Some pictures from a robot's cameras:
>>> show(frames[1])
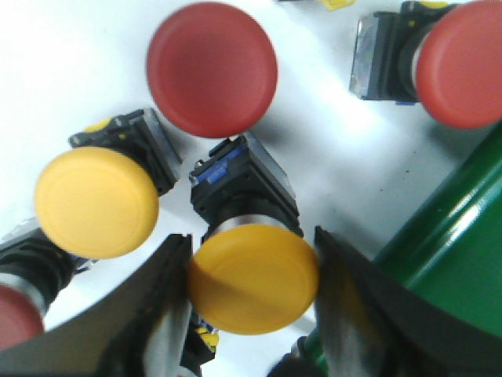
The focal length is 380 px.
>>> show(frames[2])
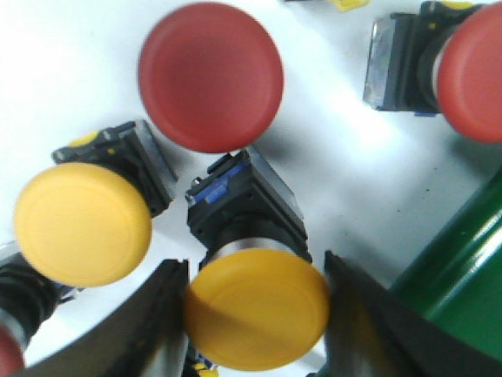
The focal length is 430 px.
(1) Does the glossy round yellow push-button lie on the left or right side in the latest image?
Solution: Left
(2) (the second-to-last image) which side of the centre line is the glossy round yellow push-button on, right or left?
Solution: Left
